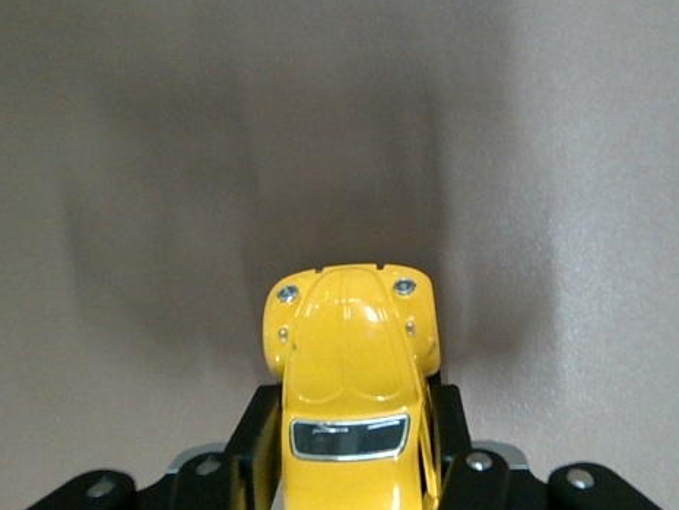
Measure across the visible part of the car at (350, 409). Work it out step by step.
Actual size ≈ 3.4 cm
Opposite edges: (282, 409), (428, 409)
Apparent size = 428 − 282 = 146 px
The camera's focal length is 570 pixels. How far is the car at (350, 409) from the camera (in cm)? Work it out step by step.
Distance = focal length × actual size / apparent size = 570 × 3.4 / 146 = 13.3 cm
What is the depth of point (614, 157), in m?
0.15
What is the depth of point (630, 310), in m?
0.16
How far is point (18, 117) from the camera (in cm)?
16.9
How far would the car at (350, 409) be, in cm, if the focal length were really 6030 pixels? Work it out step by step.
Distance = focal length × actual size / apparent size = 6030 × 3.4 / 146 = 140.4 cm
